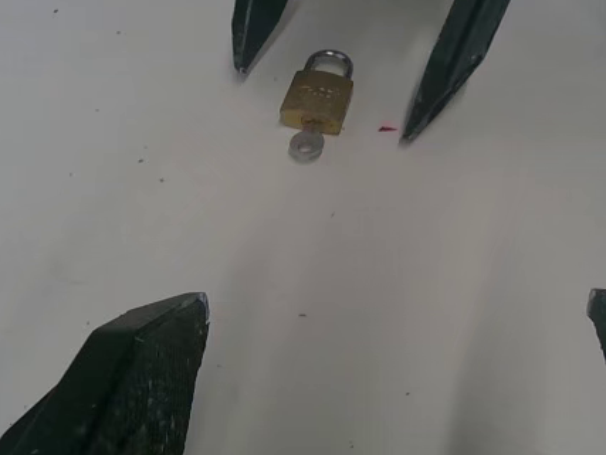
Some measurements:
front-most of point (162,187), point (322,382)	Point (322,382).
closer to viewer point (361,258) vs point (440,403)	Point (440,403).
depth separation point (134,370) to point (413,355)	8.8 cm.
distance camera to point (487,311)	16.6 cm.
Euclidean distance point (162,187) to point (322,382)	8.9 cm.
point-to-point distance point (487,311)–point (134,370)	12.2 cm.
